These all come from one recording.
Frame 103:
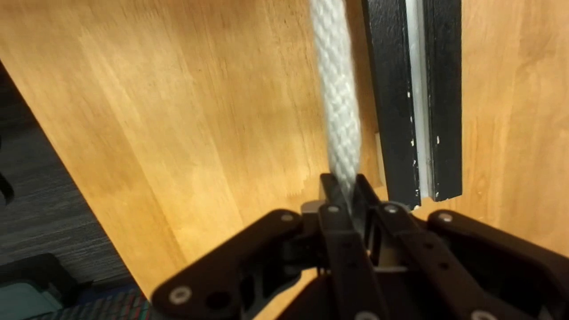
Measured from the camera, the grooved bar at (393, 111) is 26.4 centimetres away.
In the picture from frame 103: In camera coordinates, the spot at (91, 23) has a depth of 26.3 centimetres.
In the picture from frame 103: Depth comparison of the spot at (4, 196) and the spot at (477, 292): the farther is the spot at (4, 196).
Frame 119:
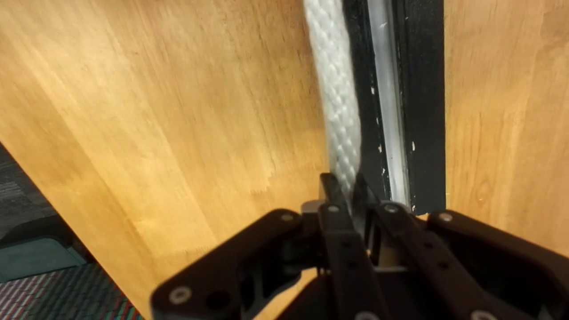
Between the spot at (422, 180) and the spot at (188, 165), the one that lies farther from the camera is the spot at (188, 165).
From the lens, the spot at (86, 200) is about 32.7 centimetres away.
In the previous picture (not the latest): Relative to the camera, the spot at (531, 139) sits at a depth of 36.1 centimetres.
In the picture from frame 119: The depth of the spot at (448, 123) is 28.1 centimetres.
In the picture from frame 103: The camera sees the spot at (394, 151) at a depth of 28.1 centimetres.
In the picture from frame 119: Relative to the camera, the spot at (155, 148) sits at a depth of 29.4 centimetres.
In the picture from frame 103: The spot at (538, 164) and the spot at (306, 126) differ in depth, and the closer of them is the spot at (306, 126).
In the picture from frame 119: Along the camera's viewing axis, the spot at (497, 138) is 29.0 centimetres out.
